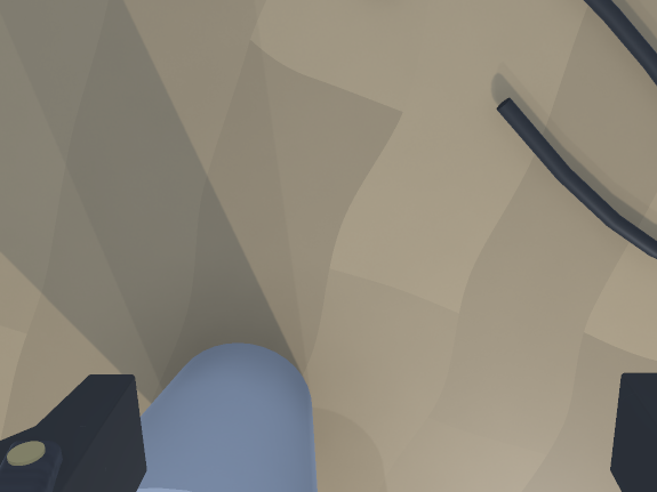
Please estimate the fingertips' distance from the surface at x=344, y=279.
Approximately 12.6 cm
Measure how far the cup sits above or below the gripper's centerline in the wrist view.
Down by 4.3 cm
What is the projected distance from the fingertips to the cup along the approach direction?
Approximately 6.1 cm
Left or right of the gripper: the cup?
Left
